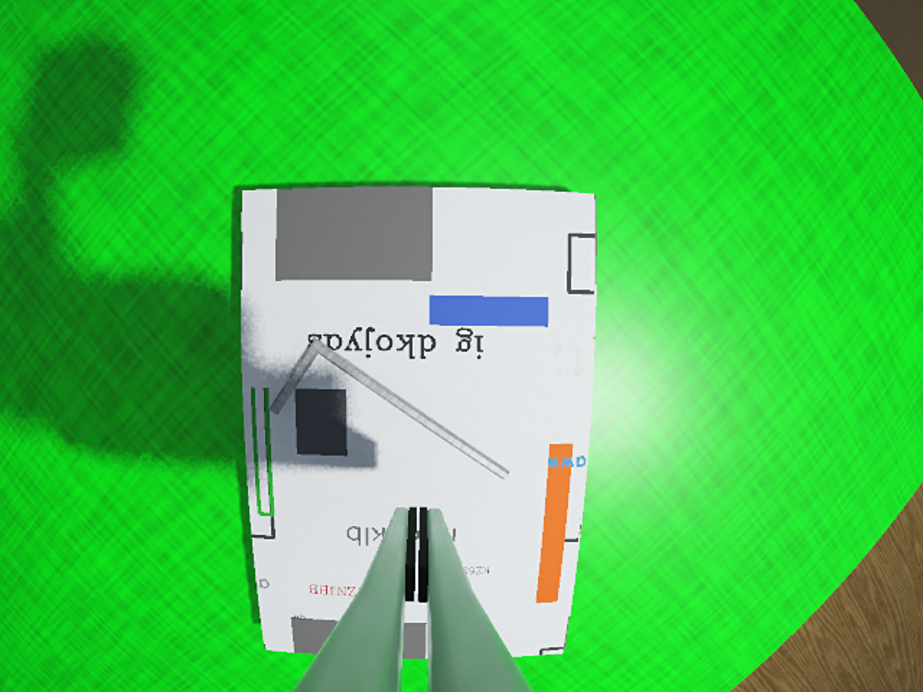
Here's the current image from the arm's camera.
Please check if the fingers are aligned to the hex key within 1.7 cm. no
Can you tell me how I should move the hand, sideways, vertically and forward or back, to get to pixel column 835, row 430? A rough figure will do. 19 cm right, 0 cm up and 6 cm forward
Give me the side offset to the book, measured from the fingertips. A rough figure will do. 1 cm right
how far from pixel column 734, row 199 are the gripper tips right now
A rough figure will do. approx. 18 cm
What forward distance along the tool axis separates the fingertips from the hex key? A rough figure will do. approx. 4 cm
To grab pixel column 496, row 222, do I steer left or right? right
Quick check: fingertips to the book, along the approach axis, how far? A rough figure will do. approx. 4 cm
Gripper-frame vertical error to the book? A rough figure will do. 4 cm up
